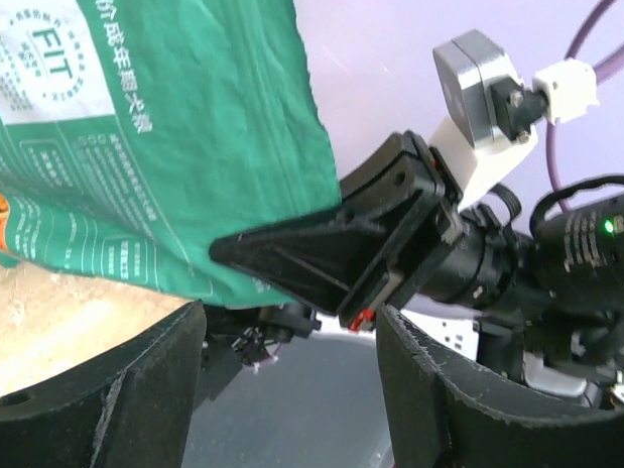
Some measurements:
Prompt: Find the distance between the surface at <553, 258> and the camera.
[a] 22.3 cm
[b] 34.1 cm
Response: a

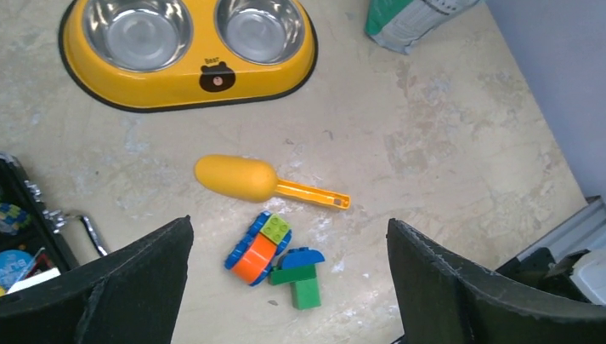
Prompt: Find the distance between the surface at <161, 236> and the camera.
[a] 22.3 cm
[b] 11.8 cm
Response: b

